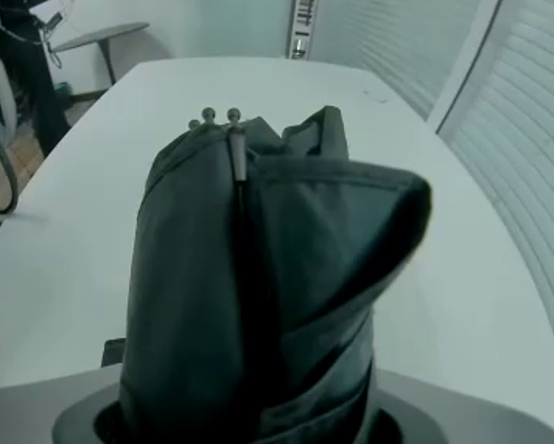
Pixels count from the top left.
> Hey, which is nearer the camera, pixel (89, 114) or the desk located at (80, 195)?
desk located at (80, 195)
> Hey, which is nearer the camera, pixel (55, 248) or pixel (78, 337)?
pixel (78, 337)
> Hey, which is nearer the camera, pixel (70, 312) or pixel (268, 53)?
pixel (70, 312)
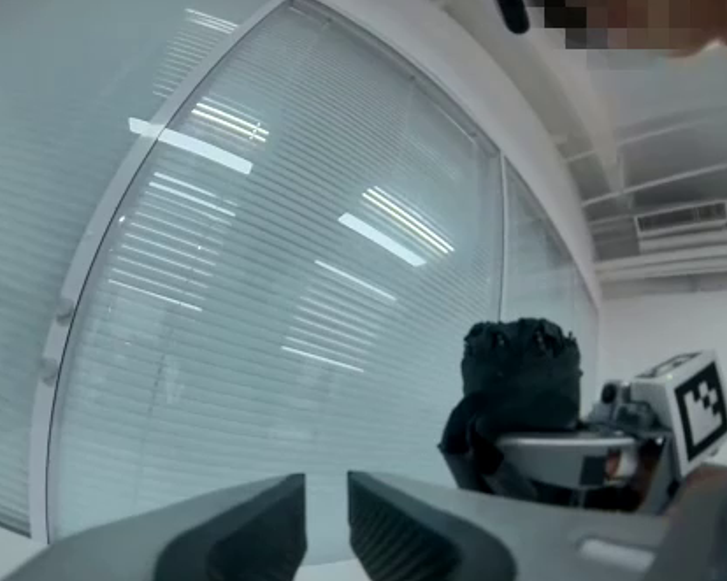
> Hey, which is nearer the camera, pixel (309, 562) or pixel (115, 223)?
pixel (115, 223)
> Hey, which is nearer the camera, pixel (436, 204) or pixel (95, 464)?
pixel (95, 464)
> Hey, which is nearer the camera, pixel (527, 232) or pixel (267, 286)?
pixel (267, 286)
